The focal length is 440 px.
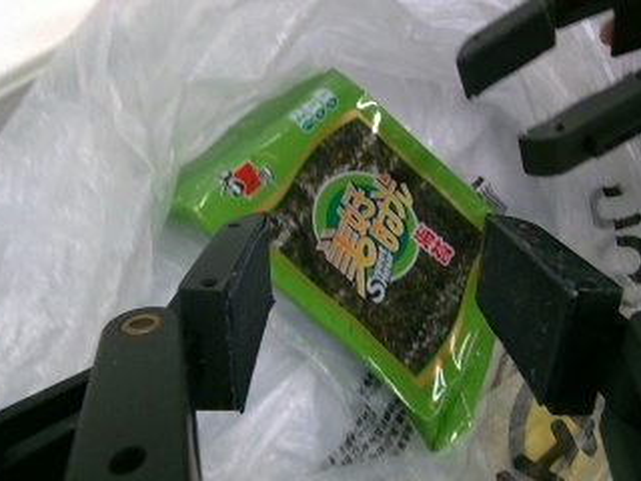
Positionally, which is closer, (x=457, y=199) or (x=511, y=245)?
(x=511, y=245)

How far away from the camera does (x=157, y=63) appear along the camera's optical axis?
199 millimetres

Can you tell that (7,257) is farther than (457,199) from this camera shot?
No

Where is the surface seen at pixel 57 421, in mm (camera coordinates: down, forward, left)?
(28, 67, 40)

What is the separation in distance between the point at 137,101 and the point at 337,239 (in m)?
0.106

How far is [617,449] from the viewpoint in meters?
0.067

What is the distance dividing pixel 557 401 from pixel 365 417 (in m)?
0.101

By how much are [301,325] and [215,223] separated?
0.168ft

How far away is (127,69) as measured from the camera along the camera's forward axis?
193 mm

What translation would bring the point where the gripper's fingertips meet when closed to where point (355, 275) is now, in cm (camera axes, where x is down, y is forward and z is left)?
(1.2, 6.5, -0.1)

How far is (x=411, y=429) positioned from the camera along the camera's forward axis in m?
0.166

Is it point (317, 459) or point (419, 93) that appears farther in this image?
point (419, 93)

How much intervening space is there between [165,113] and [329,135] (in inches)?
2.86

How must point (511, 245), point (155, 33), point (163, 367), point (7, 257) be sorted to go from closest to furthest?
point (163, 367), point (511, 245), point (7, 257), point (155, 33)

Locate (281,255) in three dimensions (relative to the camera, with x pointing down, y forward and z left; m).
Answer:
(0.006, 0.166, 0.015)

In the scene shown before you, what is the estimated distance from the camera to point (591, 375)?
7.4cm

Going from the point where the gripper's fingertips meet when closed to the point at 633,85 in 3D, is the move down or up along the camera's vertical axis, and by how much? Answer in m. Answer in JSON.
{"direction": "up", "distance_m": 0.052}

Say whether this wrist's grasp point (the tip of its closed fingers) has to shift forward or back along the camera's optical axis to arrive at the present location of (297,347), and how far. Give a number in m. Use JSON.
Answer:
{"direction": "forward", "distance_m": 0.058}

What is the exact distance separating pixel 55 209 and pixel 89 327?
0.153 feet

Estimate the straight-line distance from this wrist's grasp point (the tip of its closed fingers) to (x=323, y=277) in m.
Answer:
0.061

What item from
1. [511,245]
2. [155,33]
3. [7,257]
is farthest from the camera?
[155,33]

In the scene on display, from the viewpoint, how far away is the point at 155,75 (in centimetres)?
19.7

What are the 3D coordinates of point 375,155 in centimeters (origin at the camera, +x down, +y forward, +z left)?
(-4.0, 20.2, -2.6)

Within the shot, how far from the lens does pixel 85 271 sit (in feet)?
0.522

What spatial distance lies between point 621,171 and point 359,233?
0.133m

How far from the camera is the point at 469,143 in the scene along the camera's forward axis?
24.9 centimetres

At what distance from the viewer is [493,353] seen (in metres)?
0.183
